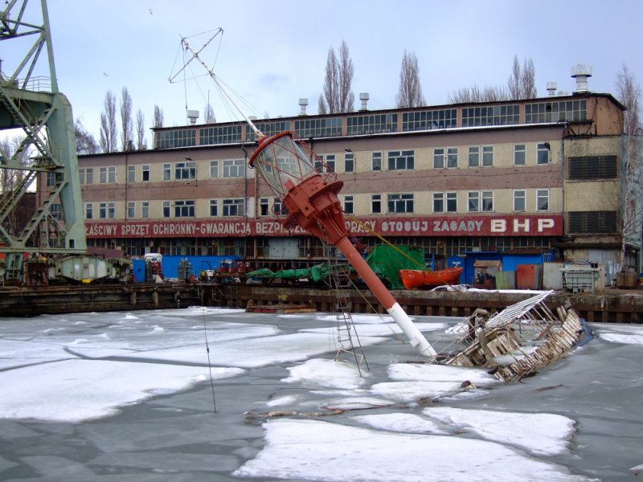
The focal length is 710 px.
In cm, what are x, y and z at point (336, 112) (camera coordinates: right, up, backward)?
(137, 1179, -6512)

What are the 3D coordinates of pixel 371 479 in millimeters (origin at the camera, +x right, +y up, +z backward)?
(674, -3209, -9508)

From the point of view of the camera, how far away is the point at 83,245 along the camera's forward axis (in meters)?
43.3

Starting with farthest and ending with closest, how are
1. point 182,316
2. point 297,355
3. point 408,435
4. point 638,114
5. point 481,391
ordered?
point 638,114, point 182,316, point 297,355, point 481,391, point 408,435

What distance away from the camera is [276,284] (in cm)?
4606

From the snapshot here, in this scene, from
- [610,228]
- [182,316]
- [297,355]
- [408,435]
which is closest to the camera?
[408,435]

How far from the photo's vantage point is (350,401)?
14883mm

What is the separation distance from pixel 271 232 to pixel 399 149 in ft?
40.2

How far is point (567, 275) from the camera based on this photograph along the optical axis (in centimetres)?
3850

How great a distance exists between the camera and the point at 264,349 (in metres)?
23.2

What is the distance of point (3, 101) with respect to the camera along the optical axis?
4088 cm

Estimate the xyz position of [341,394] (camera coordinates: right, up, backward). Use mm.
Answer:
(439, -3413, -15789)

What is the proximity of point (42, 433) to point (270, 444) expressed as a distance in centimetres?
411

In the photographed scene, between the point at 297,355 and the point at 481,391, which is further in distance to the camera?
the point at 297,355

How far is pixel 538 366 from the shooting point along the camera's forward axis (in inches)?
746

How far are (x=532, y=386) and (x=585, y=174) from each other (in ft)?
118

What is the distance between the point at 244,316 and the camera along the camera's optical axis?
3856 cm

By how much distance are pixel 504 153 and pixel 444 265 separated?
30.4ft

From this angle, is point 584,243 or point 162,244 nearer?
point 584,243

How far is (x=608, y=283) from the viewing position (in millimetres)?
47469

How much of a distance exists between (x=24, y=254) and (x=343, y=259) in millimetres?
21923

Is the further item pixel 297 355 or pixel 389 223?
pixel 389 223

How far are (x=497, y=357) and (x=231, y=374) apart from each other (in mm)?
7881
